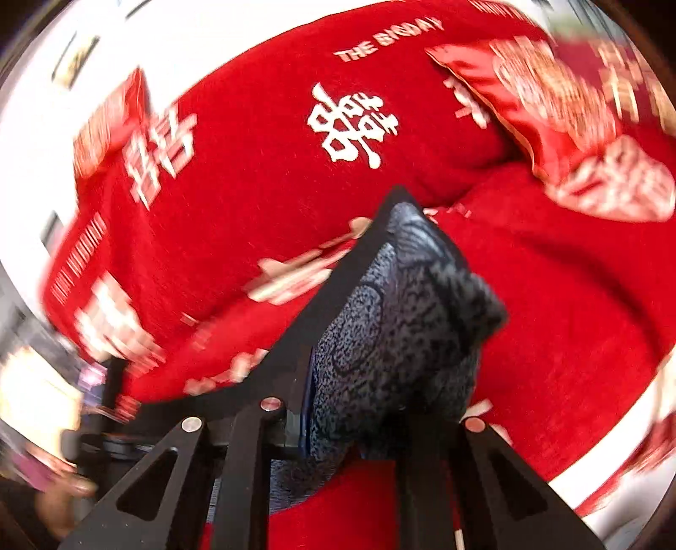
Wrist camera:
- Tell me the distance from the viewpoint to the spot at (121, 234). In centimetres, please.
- The depth is 51.2 centimetres.
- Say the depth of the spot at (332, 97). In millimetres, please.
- It's about 415 millimetres away.
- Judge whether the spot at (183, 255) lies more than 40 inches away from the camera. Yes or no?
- No.
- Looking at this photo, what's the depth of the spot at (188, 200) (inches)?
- It's roughly 18.5 inches from the lens.
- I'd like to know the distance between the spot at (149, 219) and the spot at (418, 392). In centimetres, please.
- Around 65.5 centimetres.
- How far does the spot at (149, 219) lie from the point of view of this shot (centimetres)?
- Roughly 49.3 centimetres from the viewpoint.
